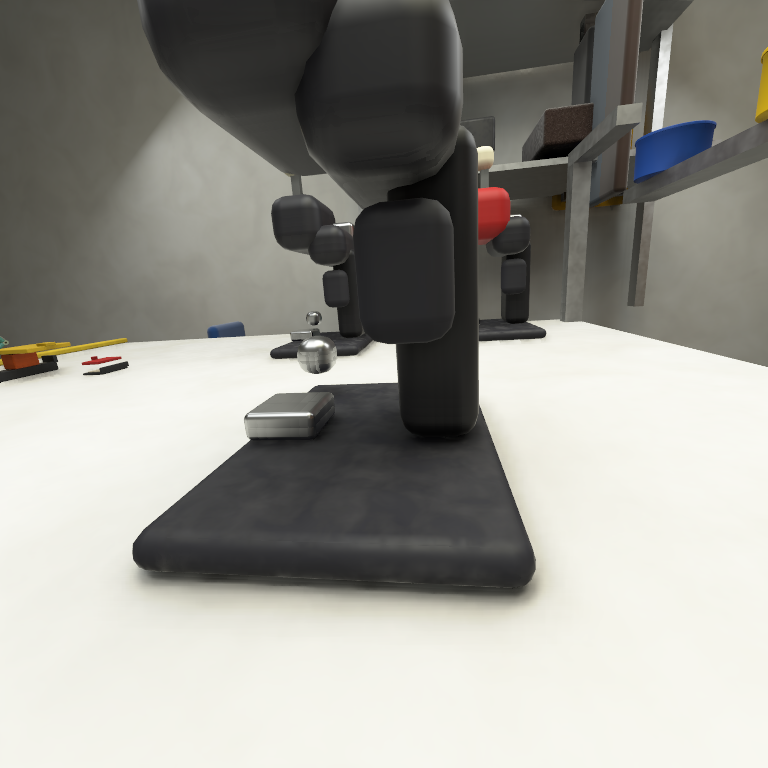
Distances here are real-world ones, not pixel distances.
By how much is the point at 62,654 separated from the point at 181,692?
0.337ft

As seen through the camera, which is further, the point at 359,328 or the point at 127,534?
the point at 359,328

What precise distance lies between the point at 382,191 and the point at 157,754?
0.47 metres

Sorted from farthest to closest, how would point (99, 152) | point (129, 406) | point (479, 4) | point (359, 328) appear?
point (99, 152)
point (479, 4)
point (359, 328)
point (129, 406)

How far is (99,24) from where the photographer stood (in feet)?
9.19

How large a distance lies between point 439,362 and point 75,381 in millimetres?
1352

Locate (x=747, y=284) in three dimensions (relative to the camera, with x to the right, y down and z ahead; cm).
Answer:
(262.8, -71.9, 267.1)

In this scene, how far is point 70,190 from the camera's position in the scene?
315.9cm

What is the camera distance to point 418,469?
392 mm

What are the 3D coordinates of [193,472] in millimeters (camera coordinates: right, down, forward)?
(-264, 123, 512)

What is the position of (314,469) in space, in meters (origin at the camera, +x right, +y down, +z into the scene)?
(-0.077, 0.095, 0.409)

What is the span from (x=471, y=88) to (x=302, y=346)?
9.437 feet

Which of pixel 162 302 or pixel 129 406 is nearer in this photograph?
pixel 129 406

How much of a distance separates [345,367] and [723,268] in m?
3.08

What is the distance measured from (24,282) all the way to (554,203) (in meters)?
4.65

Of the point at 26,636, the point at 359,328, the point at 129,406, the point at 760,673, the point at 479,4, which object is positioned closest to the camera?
the point at 760,673

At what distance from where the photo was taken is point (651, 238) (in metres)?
2.68

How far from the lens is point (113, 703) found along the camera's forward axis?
8.67 inches

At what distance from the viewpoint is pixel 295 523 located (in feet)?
1.03

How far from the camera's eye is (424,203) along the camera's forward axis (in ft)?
1.11

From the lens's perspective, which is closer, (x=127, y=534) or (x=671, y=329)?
(x=127, y=534)

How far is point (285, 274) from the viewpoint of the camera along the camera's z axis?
3098 millimetres

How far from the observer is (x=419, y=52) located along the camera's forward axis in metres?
0.28
